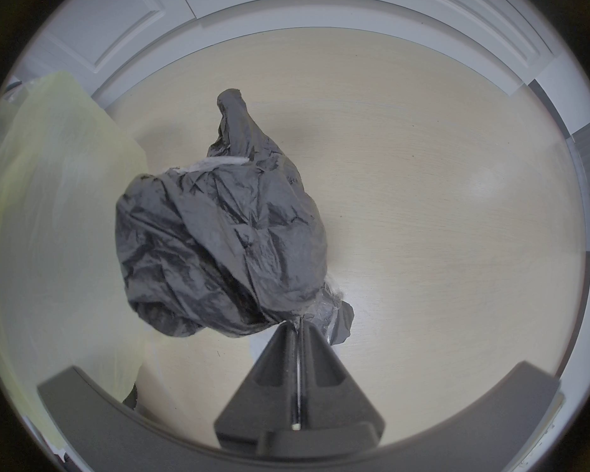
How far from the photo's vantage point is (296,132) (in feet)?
0.534

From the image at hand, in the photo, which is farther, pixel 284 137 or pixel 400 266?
pixel 284 137

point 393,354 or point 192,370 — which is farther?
point 192,370

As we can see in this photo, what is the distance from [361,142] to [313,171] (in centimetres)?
6.5

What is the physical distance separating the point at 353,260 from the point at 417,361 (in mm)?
152

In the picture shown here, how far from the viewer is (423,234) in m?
0.142

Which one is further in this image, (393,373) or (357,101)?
(357,101)

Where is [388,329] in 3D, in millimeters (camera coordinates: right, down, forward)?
(96, 95, 139)

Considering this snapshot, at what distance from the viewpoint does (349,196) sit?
0.152 metres

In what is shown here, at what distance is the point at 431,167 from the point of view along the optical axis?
0.474 feet

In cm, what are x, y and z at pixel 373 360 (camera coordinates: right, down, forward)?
(8.5, 13.3, 13.8)

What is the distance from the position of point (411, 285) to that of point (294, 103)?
0.800 ft

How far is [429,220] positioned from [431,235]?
15 mm

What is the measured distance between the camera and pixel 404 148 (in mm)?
149

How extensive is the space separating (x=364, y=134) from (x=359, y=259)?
13.6cm

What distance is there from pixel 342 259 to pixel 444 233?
120mm

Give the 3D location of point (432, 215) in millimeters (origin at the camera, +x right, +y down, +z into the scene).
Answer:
(146, -23, 142)

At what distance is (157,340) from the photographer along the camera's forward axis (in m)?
0.167

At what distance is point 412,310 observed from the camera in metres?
0.138

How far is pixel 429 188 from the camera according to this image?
14.4 centimetres

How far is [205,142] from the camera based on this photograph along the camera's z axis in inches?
6.97
